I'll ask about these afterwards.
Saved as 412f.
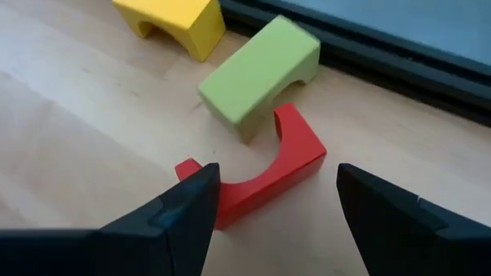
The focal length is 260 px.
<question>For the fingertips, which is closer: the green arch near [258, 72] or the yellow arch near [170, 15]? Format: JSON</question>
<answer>{"estimate": "green arch"}</answer>
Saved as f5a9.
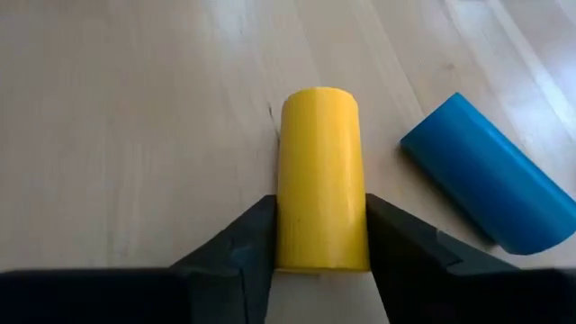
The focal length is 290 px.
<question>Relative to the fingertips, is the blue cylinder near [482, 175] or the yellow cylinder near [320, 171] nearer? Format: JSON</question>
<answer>{"estimate": "yellow cylinder"}</answer>
